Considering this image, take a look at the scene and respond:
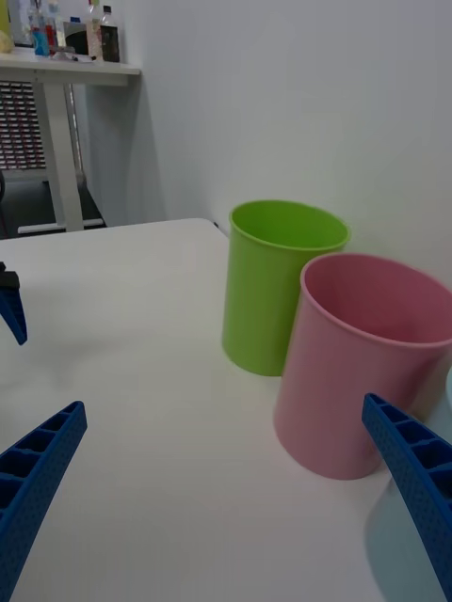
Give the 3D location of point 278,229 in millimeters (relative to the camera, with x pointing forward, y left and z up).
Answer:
(588, -89, 117)

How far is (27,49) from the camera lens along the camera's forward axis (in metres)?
1.543

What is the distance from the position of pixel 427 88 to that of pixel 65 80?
1333 millimetres

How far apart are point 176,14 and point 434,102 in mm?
880

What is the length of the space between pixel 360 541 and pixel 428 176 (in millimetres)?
427

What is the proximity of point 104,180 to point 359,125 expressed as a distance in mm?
2150

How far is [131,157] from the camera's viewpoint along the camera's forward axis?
1695 mm

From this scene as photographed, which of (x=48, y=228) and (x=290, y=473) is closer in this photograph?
(x=290, y=473)

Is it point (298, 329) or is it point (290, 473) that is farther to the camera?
point (290, 473)

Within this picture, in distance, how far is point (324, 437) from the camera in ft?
1.321

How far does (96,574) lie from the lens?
1.111 ft

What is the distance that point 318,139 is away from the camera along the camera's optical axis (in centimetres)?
61.0

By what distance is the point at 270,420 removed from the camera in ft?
1.630

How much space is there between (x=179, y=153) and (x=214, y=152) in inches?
9.88

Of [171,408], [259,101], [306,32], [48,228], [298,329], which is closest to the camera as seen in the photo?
[298,329]

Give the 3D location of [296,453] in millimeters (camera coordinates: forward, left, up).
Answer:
(446, -90, -182)

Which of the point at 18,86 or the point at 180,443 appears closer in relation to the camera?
the point at 180,443

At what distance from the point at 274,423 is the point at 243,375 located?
94 millimetres

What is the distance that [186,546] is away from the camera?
14.33 inches

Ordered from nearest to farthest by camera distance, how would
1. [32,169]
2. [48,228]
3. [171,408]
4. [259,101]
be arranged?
1. [171,408]
2. [259,101]
3. [48,228]
4. [32,169]

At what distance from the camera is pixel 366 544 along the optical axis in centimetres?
37.7

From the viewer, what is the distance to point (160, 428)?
473 millimetres

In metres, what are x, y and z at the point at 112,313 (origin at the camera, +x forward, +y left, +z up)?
(0.655, 0.193, -0.018)
